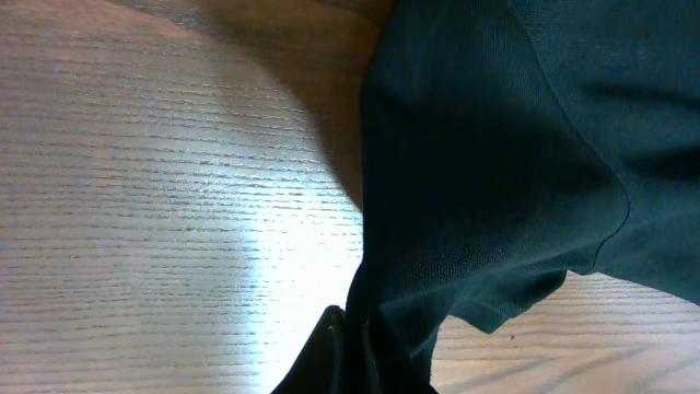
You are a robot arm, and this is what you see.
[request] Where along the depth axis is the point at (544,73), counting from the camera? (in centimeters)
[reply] 15 cm from the camera.
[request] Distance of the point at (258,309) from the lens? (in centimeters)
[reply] I'd estimate 18 cm.
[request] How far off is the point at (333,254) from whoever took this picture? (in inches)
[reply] The point at (333,254) sits about 7 in away.
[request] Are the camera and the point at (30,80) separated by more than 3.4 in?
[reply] yes
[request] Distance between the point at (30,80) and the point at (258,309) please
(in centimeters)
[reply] I get 13 cm.
